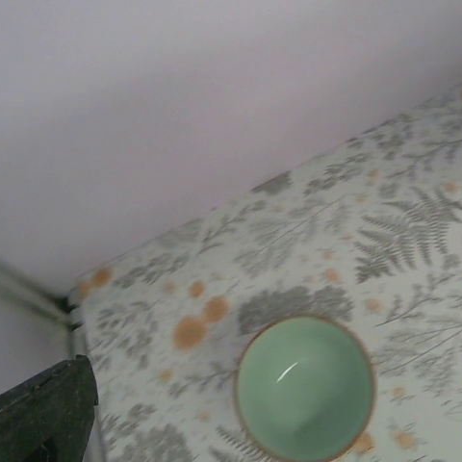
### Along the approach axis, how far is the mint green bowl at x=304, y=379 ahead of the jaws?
22.1 cm

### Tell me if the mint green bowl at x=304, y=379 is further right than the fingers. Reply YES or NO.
YES

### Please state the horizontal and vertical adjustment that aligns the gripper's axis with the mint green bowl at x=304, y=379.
right 1.8 cm, down 21.8 cm

